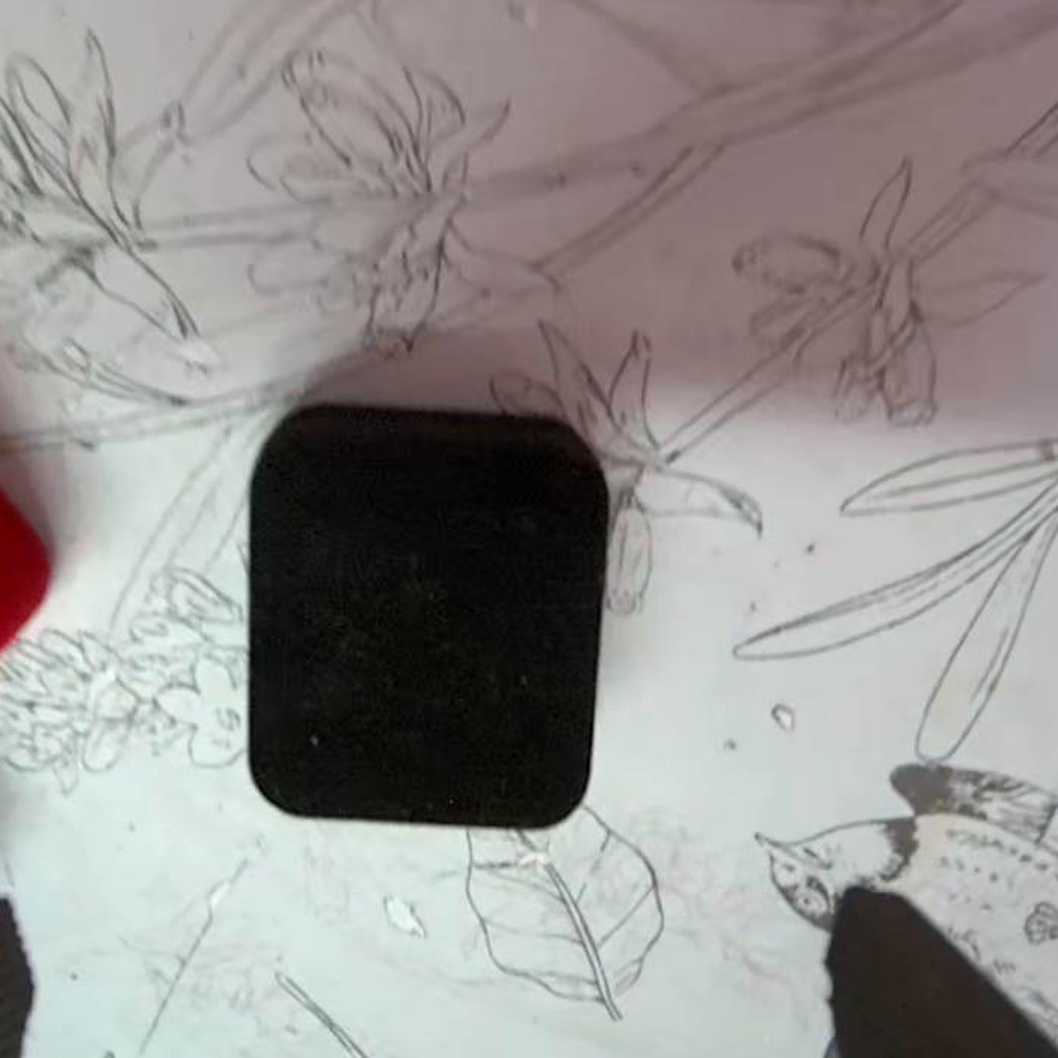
Q: Quick one: depth of the inner black box? No need to be exact.
A: 15 cm
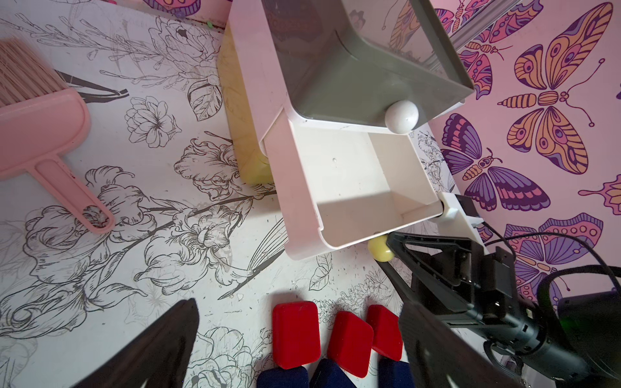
Q: Quick one: depth of the pink brush? No need to be exact.
A: 21 cm
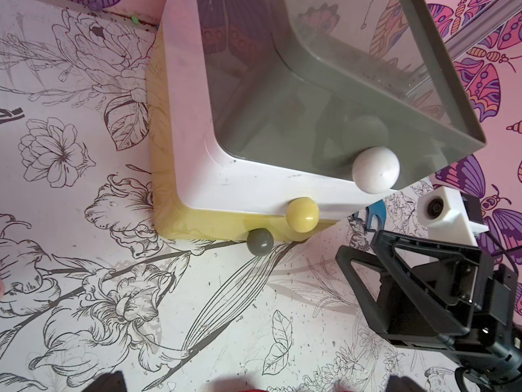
Q: Quick one: depth of the white knob? No need to be exact.
A: 19 cm
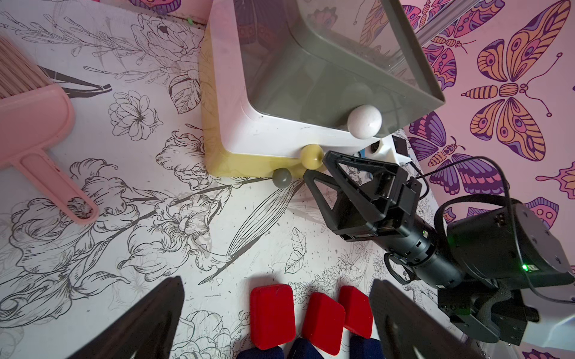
Q: Quick one: depth of the white knob? No need to be exact.
A: 18 cm
